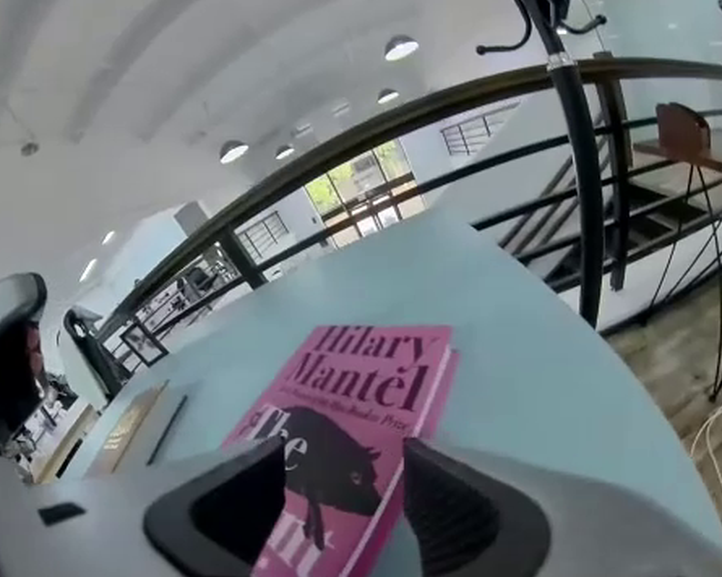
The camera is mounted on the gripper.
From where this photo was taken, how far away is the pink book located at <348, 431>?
Estimated at 14.4cm.

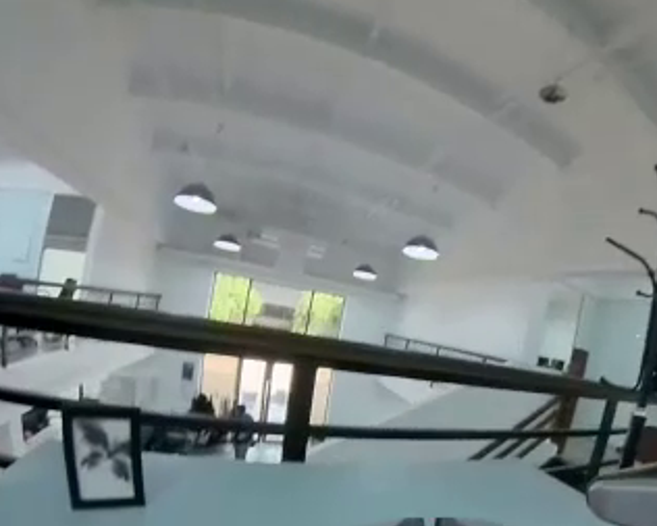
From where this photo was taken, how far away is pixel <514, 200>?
Estimated at 425.7cm.

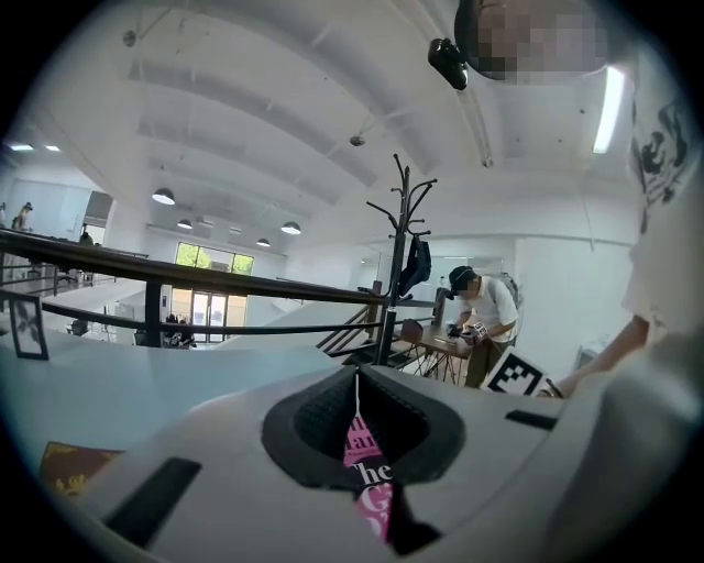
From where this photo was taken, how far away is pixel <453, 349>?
Estimated at 101.4cm.

